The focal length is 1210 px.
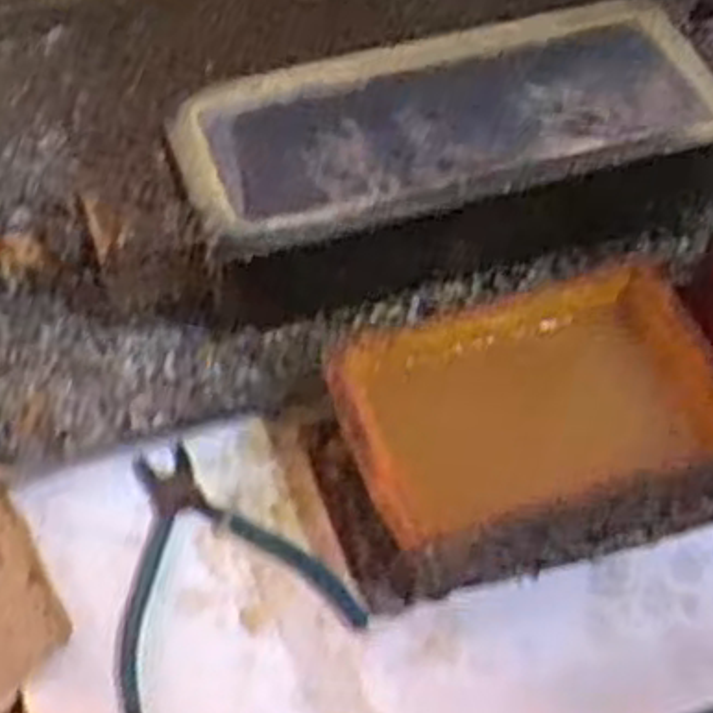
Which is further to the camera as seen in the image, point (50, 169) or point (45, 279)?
point (50, 169)

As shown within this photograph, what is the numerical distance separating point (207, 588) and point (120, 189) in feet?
0.795

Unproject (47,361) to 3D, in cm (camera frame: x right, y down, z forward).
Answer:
(-18.4, 0.2, 72.4)

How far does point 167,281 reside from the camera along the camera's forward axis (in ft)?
2.324

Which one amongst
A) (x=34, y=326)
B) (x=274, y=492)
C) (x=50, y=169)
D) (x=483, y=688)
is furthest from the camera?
(x=50, y=169)

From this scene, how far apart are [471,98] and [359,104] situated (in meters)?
0.073

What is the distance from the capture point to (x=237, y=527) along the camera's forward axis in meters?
0.663

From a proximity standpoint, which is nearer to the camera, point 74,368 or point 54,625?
point 54,625

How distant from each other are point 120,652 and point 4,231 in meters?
0.305

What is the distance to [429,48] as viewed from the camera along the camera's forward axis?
31.27 inches

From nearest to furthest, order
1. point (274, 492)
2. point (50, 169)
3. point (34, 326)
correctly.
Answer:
1. point (274, 492)
2. point (34, 326)
3. point (50, 169)

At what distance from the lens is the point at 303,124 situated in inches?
29.16

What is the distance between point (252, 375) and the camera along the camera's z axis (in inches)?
28.53

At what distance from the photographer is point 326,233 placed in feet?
2.263

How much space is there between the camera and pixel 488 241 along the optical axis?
0.746 meters

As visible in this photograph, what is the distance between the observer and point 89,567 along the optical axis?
2.135 ft

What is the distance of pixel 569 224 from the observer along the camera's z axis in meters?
0.759

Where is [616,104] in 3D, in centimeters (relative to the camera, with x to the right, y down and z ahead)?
(16.6, -16.1, 76.3)

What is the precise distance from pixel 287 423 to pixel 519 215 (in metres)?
0.191

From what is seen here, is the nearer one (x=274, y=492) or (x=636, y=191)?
(x=274, y=492)

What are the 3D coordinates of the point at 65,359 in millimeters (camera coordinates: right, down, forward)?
(-174, 1, 727)

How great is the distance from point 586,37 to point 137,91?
33.2cm

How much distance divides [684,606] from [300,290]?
28.1 centimetres
